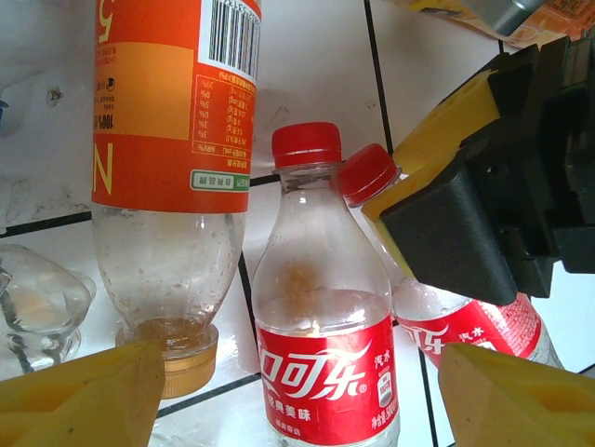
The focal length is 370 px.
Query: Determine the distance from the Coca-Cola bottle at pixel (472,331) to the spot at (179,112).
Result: 16.1 centimeters
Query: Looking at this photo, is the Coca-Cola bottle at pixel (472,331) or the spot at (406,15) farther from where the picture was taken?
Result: the spot at (406,15)
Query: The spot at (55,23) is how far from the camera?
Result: 15.1 centimeters
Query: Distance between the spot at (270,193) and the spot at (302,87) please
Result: 5.9 centimeters
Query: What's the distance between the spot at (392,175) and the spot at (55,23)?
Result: 16.1 centimeters
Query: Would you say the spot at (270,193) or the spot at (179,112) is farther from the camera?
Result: the spot at (270,193)
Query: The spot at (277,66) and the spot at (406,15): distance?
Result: 8.9 centimeters
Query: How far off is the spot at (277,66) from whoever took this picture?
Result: 18.8 centimeters
